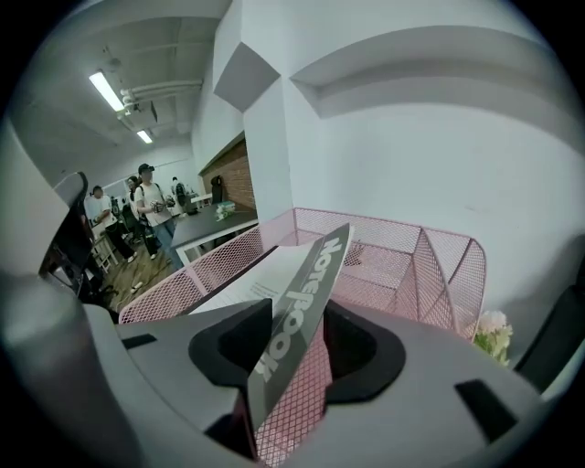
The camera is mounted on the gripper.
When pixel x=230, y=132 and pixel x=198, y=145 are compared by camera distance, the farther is pixel x=198, y=145.
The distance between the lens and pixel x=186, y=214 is 1.69 m.
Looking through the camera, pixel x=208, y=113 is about 1.40 m away.
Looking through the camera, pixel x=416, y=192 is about 0.36 m away.
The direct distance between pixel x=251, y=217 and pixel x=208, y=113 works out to 1.72 m.
